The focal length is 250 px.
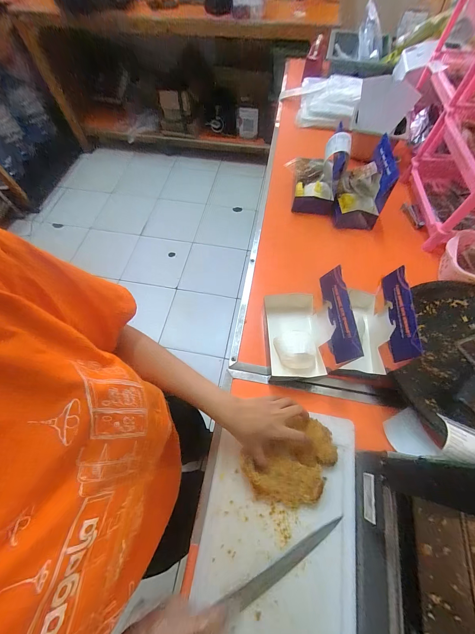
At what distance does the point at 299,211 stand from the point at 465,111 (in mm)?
492

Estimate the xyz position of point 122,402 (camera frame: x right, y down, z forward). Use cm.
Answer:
(-10.3, 7.7, 22.4)

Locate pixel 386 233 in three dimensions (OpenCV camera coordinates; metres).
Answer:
(0.458, -0.255, 0.766)

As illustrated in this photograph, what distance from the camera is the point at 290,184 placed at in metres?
0.770

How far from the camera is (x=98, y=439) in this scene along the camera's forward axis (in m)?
0.202

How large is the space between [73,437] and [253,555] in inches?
15.35

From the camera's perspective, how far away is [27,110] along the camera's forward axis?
1655 mm

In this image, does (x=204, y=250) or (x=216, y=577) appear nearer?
(x=216, y=577)

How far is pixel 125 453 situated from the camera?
22.0 centimetres

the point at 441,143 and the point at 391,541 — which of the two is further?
the point at 441,143

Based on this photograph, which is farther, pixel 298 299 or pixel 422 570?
pixel 298 299

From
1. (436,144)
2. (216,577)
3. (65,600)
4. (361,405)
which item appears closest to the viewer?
(65,600)

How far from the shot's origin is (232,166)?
2.368 meters

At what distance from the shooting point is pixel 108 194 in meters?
2.012

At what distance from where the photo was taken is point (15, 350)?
6.64 inches

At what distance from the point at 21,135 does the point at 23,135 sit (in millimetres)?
14

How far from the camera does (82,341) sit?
0.220 meters

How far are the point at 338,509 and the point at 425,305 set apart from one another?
0.458m

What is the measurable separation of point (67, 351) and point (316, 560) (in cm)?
48.6

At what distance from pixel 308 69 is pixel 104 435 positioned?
6.087ft

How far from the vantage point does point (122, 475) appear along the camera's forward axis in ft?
0.714

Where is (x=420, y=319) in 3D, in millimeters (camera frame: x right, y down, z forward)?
(411, 6, 561)

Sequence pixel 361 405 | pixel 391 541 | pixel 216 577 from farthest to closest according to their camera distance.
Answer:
1. pixel 361 405
2. pixel 216 577
3. pixel 391 541
